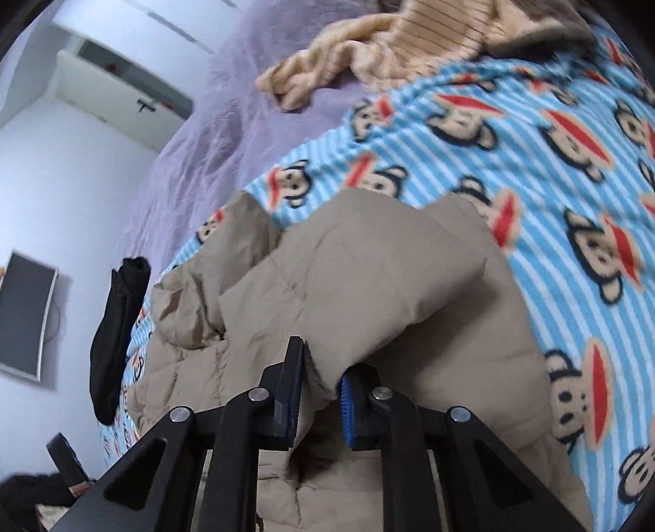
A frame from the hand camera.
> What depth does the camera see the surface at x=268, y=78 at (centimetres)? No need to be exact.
40 cm
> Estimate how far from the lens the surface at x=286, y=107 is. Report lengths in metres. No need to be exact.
0.45 m
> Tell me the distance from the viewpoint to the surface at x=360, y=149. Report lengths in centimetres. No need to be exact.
26 cm
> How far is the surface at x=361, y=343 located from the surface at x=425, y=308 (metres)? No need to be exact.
0.03 m
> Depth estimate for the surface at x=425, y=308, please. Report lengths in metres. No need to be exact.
0.10 m
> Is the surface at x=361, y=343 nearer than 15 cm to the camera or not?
Yes
